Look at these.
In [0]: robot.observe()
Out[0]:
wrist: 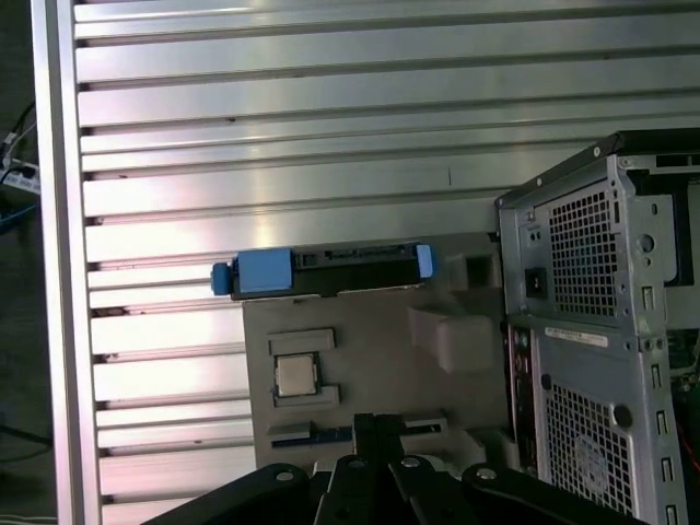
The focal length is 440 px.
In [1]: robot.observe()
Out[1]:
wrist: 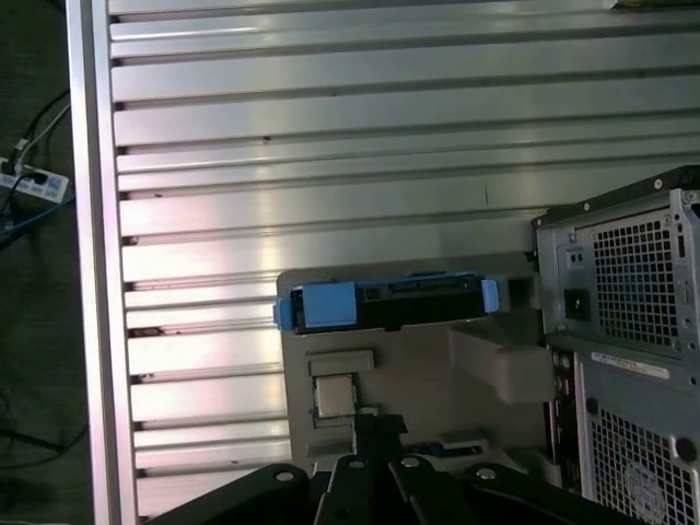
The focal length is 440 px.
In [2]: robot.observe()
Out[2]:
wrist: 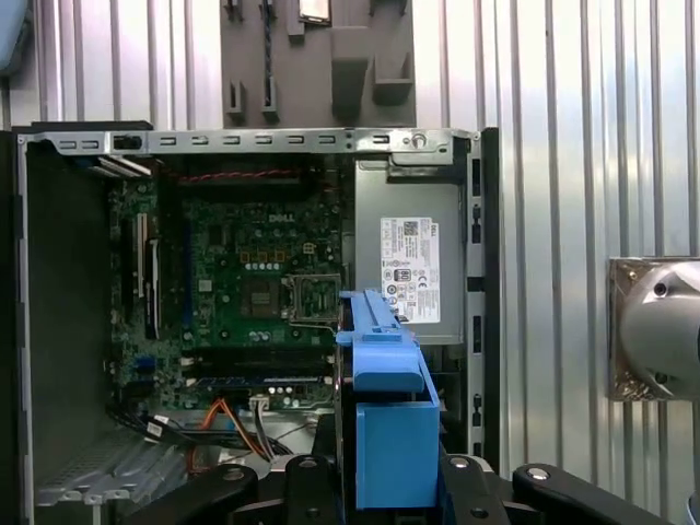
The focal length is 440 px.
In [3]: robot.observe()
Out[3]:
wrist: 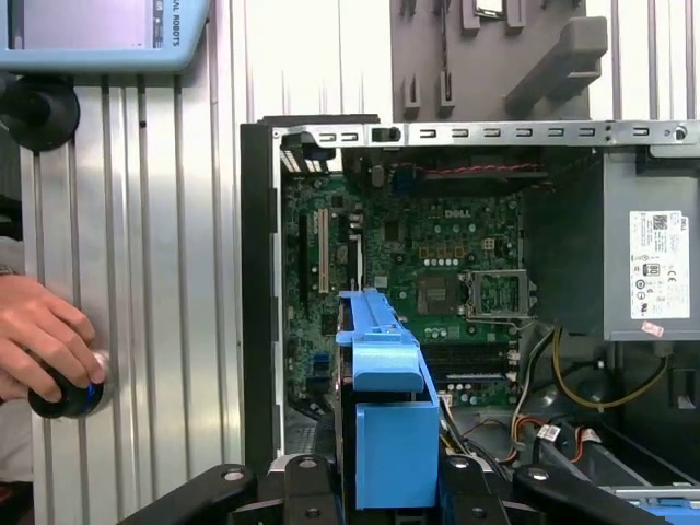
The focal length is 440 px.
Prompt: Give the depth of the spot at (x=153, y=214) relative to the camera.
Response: 18.7 inches.

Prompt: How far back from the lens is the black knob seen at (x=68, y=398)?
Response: 16.9 inches.

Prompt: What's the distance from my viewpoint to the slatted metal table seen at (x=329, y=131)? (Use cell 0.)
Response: 15.2 inches.

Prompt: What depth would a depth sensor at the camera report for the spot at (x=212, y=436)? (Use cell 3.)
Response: 18.7 inches.

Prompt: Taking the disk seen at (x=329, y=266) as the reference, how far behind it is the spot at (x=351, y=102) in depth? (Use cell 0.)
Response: 6.4 inches.

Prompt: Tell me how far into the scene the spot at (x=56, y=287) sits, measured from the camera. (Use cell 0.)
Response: 14.6 inches.

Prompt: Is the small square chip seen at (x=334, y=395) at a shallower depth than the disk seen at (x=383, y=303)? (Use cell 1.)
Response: Nope.

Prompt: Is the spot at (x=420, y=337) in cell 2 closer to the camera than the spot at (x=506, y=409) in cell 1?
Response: Yep.

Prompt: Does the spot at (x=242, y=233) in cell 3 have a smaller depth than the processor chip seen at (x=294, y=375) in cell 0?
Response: Yep.

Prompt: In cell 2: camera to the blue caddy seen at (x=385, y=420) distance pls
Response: 4.2 inches.

